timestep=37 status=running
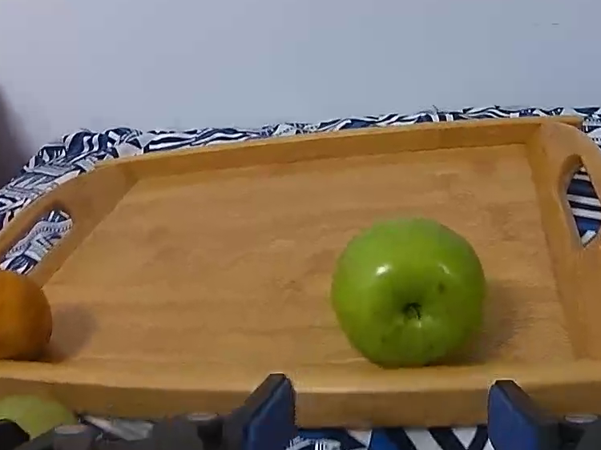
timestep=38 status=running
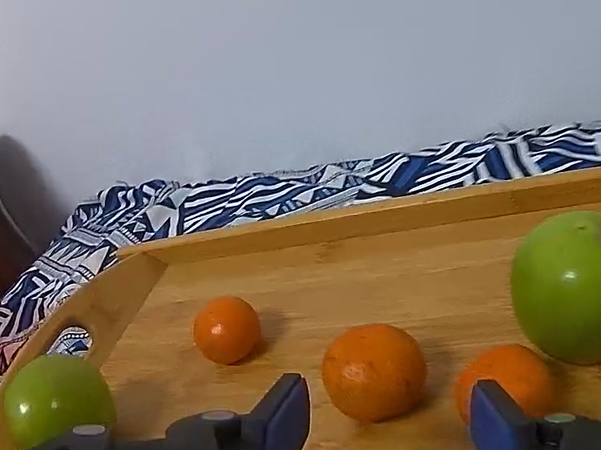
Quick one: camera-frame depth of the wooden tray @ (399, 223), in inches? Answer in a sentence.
The image puts the wooden tray @ (399, 223) at a depth of 13.4 inches.
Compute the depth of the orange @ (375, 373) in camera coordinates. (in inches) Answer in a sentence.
The orange @ (375, 373) sits 8.6 inches from the camera.
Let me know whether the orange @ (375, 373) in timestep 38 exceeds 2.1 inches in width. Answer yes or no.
no
